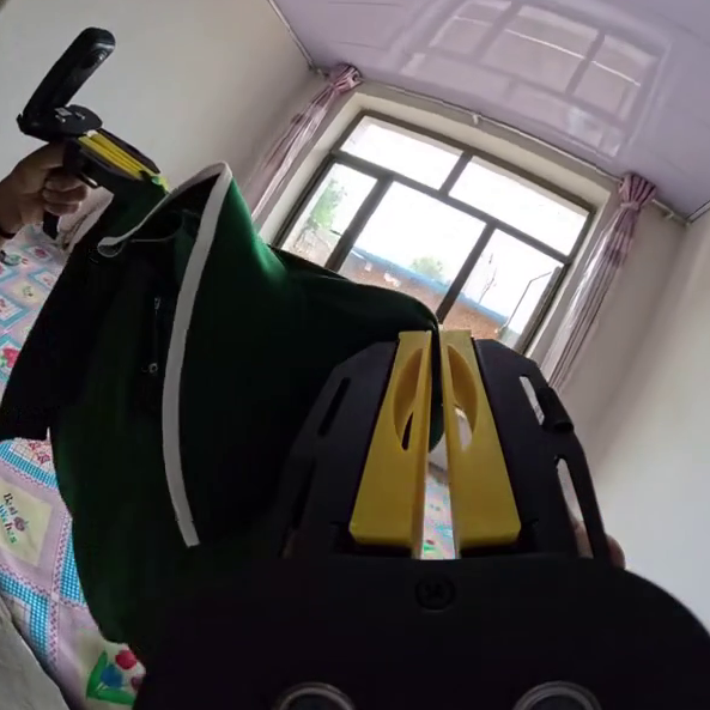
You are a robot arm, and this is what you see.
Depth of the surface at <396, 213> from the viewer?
Around 259.0 centimetres.
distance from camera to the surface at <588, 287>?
The depth is 177.3 centimetres.
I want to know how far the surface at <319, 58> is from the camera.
Estimated at 239.4 centimetres.
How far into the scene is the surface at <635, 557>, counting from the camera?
Around 87.9 centimetres.
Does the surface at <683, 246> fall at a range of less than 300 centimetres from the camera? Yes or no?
Yes.
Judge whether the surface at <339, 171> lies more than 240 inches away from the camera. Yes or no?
No.
